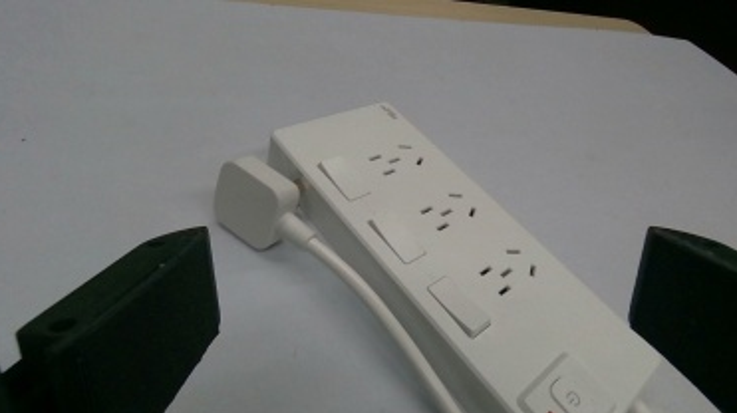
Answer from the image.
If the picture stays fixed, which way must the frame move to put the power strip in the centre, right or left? right
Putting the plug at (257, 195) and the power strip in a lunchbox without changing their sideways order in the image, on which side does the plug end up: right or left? left
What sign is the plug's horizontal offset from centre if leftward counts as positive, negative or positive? positive
